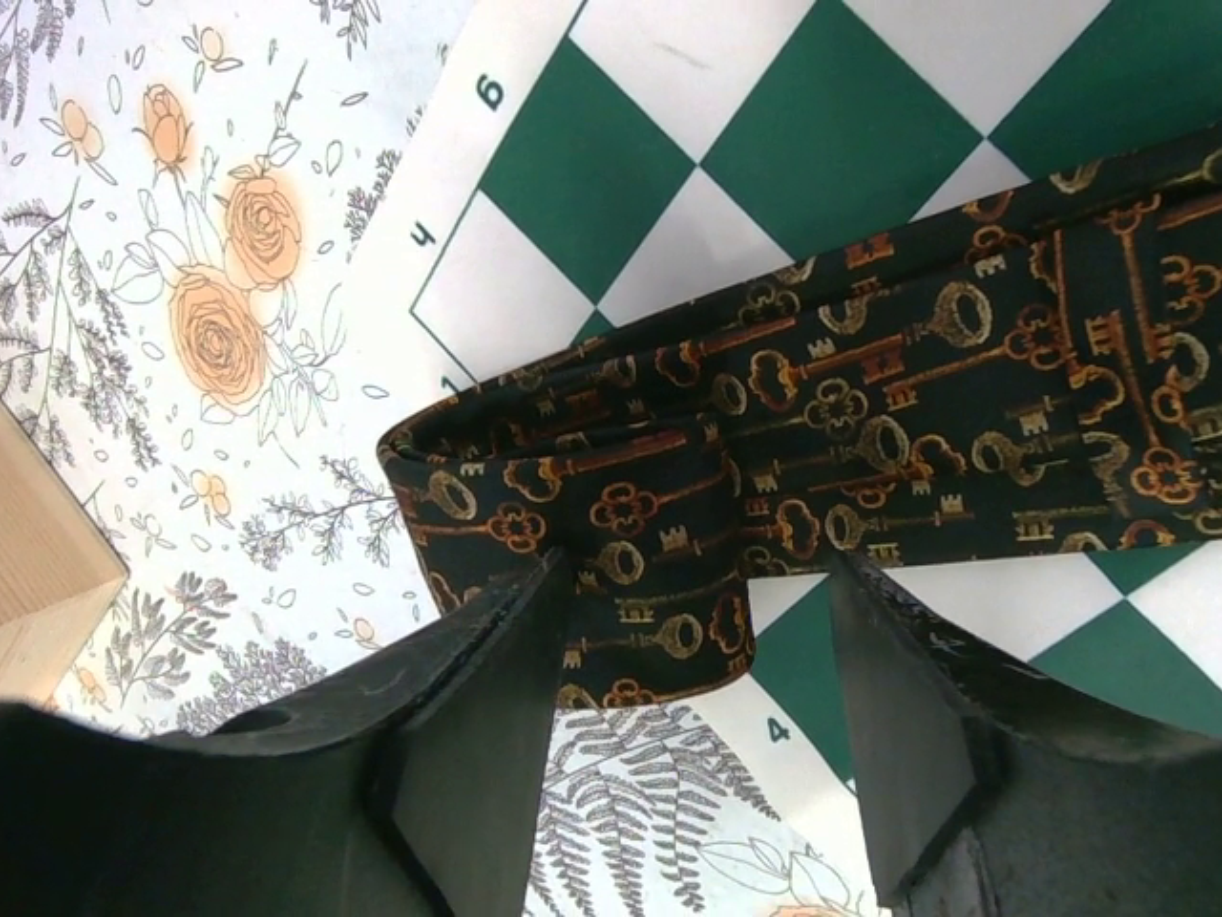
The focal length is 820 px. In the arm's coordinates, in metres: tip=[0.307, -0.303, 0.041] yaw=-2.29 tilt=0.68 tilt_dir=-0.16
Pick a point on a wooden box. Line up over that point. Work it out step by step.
Wooden box: pixel (12, 572)
Where the gripper would land: (701, 567)
Error right in the image: about -0.247 m
Error up in the image: about -0.052 m
Image right, in the arm's axes = (cos(yaw), sin(yaw)) = (cos(-2.29), sin(-2.29)) = (-0.659, -0.752)
Image up, in the arm's axes = (-sin(yaw), cos(yaw)) = (0.752, -0.659)
Move = error right * image right + error up * image up = -0.247 * (-0.659, -0.752) + (-0.052) * (0.752, -0.659) = (0.124, 0.220) m
Goal = tip + move = (0.307, -0.303) + (0.124, 0.220) = (0.431, -0.083) m
Length of the move = sqrt(0.124^2 + 0.220^2) = 0.253 m
Already lined up (within 0.02 m)? 0.253 >= 0.02, so no
